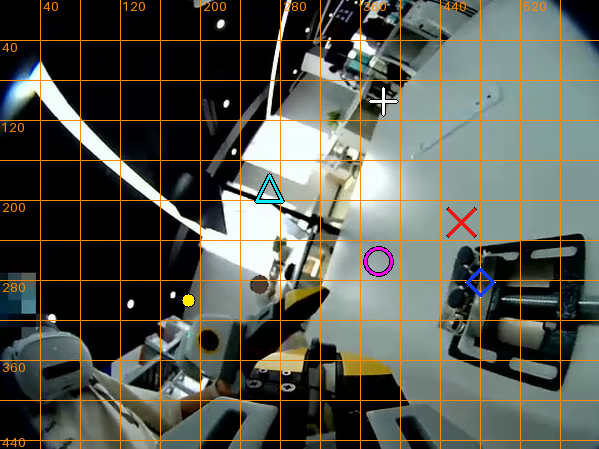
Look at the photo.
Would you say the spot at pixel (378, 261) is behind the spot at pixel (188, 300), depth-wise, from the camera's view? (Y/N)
N
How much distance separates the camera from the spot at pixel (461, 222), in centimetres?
25.8 centimetres or so.
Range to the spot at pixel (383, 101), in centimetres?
It's about 325.8 centimetres away.
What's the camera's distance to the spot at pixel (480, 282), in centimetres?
Estimated at 14.8 centimetres.
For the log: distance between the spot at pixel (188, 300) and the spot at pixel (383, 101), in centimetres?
About 557.8 centimetres.
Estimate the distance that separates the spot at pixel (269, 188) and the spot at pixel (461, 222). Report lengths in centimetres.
It's about 479.4 centimetres.
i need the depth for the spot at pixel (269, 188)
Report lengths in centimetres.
The camera is 488.9 centimetres from the spot at pixel (269, 188).
